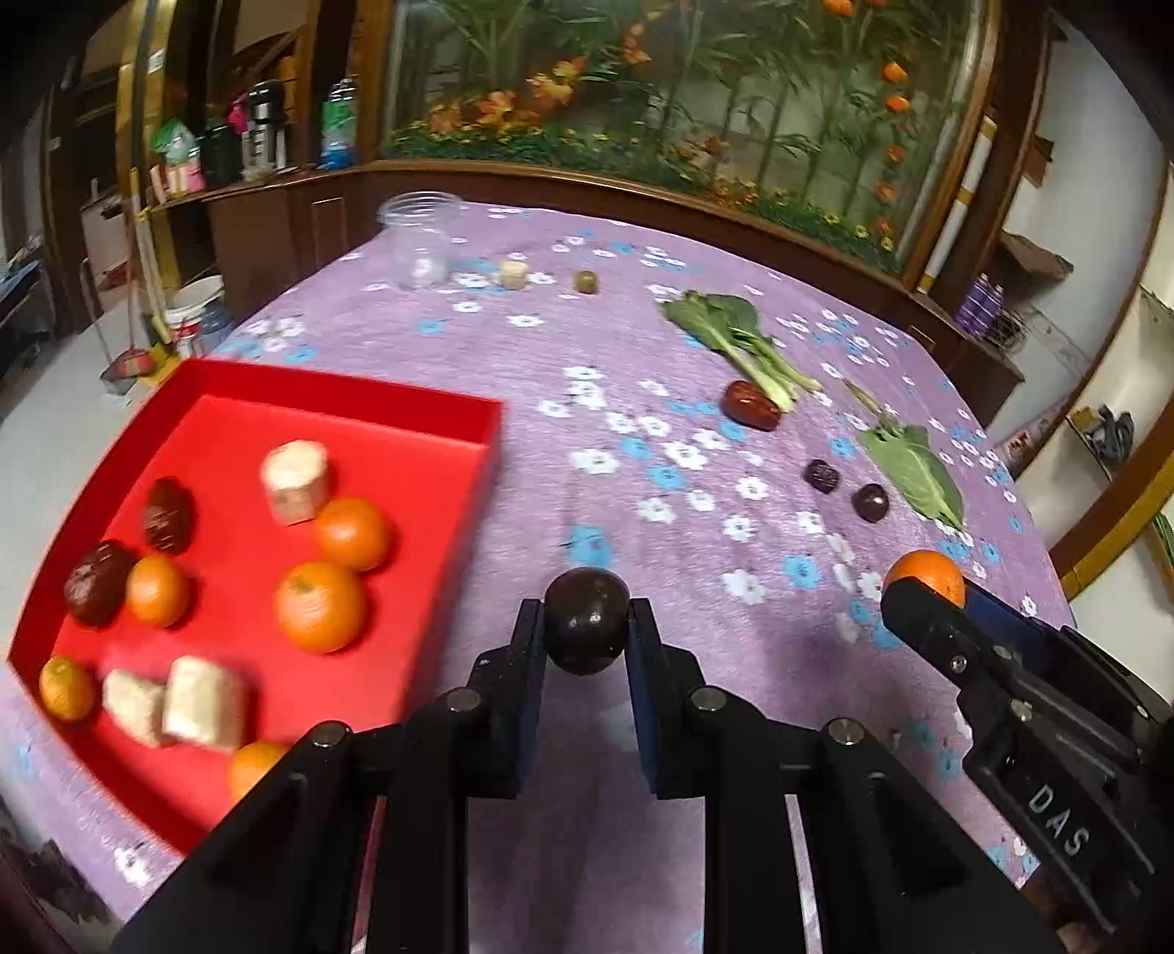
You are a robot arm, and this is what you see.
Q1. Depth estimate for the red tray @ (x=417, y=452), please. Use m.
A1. Its depth is about 0.225 meters.

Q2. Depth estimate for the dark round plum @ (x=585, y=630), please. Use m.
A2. Its depth is about 0.108 meters.

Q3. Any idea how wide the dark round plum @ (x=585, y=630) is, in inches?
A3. Something like 0.8 inches.

